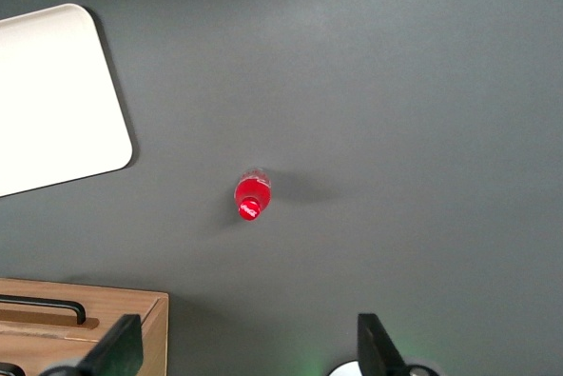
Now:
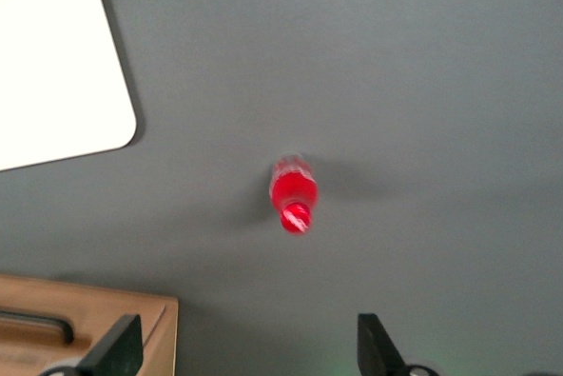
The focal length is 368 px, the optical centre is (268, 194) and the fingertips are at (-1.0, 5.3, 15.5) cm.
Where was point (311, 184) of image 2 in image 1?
[264, 186]
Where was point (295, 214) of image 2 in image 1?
[249, 207]
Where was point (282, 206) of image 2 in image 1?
[240, 204]
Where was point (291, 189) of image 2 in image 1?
[247, 190]
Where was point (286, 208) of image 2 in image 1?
[243, 203]
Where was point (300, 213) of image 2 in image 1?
[252, 206]
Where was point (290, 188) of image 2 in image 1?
[247, 189]
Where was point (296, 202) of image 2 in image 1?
[250, 199]
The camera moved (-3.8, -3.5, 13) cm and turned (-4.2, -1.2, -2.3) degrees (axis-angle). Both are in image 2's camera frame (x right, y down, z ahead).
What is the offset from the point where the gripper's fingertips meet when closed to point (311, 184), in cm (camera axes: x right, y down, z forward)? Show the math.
Match in image 1: (264, 186)
Lens distortion: small
Without the rotation = (264, 186) rotated by (4.2, 1.2, 2.3) degrees = (273, 159)
Disparity in x = 273 - 311 = -38 px
Pixels from centre = 273 - 268 = 5 px
Depth = (focal length · move right - pixels from centre · move ahead) / disparity = (368 · (-3.8) - 5 · 13) / (-38) = (-1398.4 - 65) / (-38) = -1463.4 / (-38) = 38.5 cm
Right of the camera = (x - centre x) · depth / focal length = (311 - 268) · 38.5 / 368 = 4.5 cm
Down from the camera = (y - centre y) · depth / focal length = (184 - 194) · 38.5 / 368 = -1.0 cm
From the fingertips = (right, down, depth) - fingertips = (4.5, -1.0, 38.5) - (-1.0, 5.3, 15.5) = (5.5, -6.3, 23.0) cm
Between the fingers? no
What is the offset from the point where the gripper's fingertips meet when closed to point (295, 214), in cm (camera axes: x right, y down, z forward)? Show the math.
Match in image 1: (249, 207)
Lens distortion: small
Without the rotation = (249, 207) rotated by (4.2, 1.2, 2.3) degrees = (257, 179)
Disparity in x = 257 - 295 = -38 px
Pixels from centre = 257 - 268 = -11 px
Depth = (focal length · move right - pixels from centre · move ahead) / disparity = (368 · (-3.8) - (-11) · 13) / (-38) = (-1398.4 - (-143)) / (-38) = -1255.4 / (-38) = 33.0 cm
Right of the camera = (x - centre x) · depth / focal length = (295 - 268) · 33.0 / 368 = 2.4 cm
Down from the camera = (y - centre y) · depth / focal length = (214 - 194) · 33.0 / 368 = 1.8 cm
From the fingertips = (right, down, depth) - fingertips = (2.4, 1.8, 33.0) - (-1.0, 5.3, 15.5) = (3.4, -3.5, 17.5) cm
Between the fingers? no
